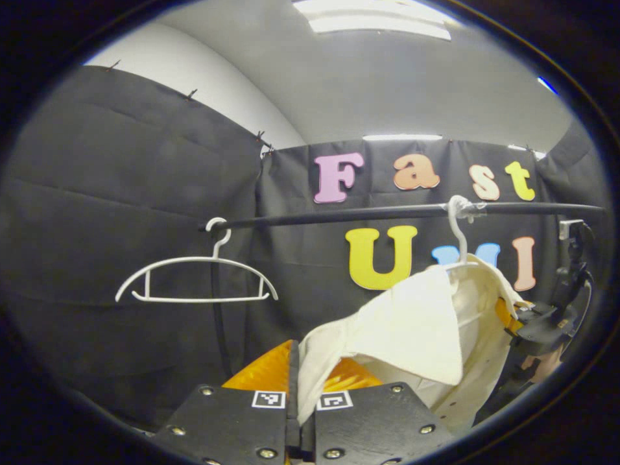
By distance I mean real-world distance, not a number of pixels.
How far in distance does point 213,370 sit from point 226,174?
1.127 m

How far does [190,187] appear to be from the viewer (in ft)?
2.545

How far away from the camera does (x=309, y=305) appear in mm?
874

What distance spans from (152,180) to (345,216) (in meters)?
0.749

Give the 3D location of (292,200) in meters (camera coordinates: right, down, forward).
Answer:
(-0.095, -0.193, 1.090)

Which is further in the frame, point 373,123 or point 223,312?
point 373,123

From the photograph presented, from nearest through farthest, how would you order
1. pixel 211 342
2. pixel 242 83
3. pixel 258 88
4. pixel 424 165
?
pixel 211 342 < pixel 424 165 < pixel 242 83 < pixel 258 88

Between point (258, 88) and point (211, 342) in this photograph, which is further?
point (258, 88)

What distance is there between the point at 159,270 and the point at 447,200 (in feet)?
4.247

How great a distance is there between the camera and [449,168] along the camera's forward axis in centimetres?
86.1

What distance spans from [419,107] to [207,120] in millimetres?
2124

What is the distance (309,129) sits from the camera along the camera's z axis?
7.671ft

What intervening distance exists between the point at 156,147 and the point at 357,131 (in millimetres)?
2359

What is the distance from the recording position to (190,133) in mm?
776

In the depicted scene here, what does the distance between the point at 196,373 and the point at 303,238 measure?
2.947 feet

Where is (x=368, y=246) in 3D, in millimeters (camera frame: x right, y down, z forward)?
(259, 71, 882)

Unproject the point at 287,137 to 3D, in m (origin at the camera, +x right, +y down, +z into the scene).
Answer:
(-0.233, -1.173, 2.014)

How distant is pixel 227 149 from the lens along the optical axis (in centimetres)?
101.5

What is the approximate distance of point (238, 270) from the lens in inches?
38.16

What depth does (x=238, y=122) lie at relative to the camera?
4.158 ft

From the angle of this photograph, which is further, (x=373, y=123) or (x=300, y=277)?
(x=373, y=123)

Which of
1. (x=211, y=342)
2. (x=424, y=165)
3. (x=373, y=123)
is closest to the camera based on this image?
(x=211, y=342)

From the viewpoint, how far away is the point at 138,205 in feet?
1.784
